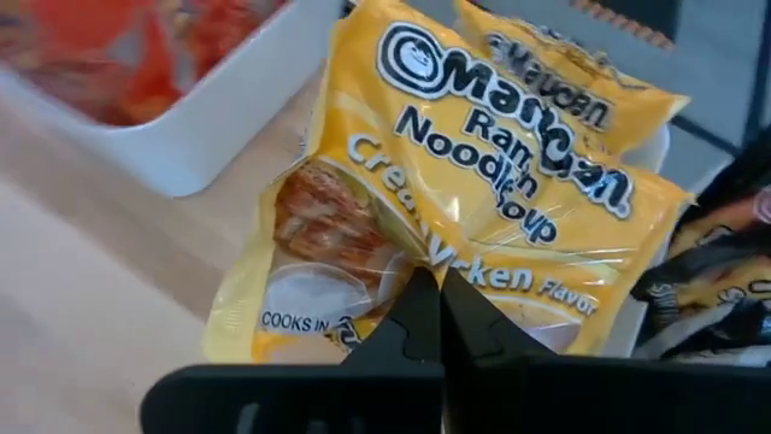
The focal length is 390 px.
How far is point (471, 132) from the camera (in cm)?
11.4
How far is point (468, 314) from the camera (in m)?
0.076
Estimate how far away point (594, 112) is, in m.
0.199
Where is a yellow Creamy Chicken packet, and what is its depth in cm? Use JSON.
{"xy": [448, 176], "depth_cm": 11.2}
